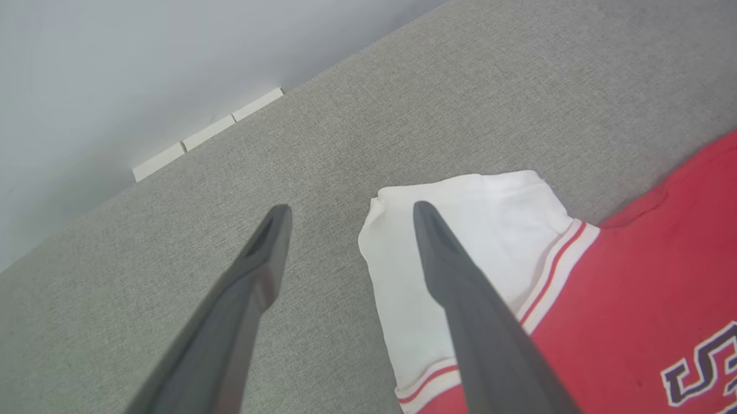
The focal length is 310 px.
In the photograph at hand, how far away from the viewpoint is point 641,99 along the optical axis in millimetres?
236

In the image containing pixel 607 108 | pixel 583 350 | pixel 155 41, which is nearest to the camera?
pixel 583 350

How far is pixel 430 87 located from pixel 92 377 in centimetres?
35.6

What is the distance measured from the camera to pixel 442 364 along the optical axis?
0.682 feet

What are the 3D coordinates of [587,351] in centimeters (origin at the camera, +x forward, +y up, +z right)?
(20.1, -9.5, 14.4)

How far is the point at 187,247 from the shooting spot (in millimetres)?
247

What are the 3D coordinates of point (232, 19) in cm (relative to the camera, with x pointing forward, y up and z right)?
(34.6, 22.2, -16.0)

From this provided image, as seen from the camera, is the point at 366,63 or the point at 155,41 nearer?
the point at 366,63

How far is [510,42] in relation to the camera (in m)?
0.263

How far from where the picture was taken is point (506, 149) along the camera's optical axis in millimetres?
236

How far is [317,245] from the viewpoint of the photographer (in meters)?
0.234

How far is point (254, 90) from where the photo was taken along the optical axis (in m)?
0.457

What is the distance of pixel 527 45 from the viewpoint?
0.260m

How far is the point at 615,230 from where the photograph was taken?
21.5 centimetres

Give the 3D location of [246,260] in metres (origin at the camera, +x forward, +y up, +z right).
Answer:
(0.081, -0.014, -0.032)

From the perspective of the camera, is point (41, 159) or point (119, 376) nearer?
point (119, 376)

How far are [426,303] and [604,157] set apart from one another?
17.4cm

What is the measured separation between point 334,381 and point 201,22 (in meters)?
0.386

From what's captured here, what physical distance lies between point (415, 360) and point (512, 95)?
21.8 cm

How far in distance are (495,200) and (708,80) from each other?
8.64 inches

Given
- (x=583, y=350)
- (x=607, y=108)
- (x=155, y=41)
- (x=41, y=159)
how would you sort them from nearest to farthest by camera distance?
1. (x=583, y=350)
2. (x=607, y=108)
3. (x=155, y=41)
4. (x=41, y=159)

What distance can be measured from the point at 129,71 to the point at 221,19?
12.3 centimetres
